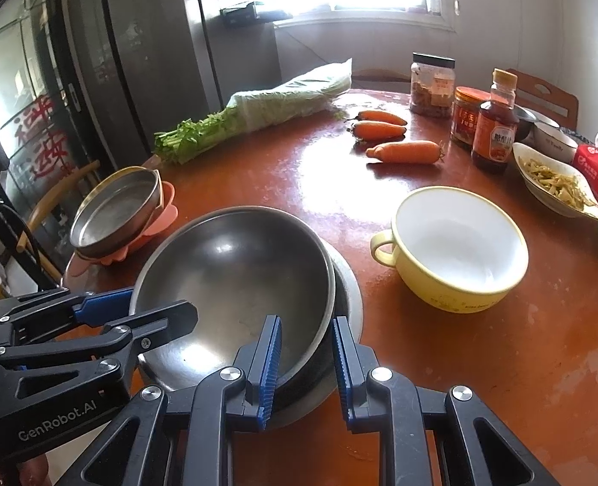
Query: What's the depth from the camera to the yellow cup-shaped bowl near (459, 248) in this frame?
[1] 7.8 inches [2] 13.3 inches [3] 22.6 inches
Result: [1] 7.8 inches
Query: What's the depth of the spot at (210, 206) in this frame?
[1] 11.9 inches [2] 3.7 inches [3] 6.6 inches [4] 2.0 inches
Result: [1] 11.9 inches
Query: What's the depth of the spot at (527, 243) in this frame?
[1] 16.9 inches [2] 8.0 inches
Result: [2] 8.0 inches
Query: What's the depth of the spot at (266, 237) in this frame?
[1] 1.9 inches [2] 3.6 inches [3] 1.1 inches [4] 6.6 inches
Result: [4] 6.6 inches
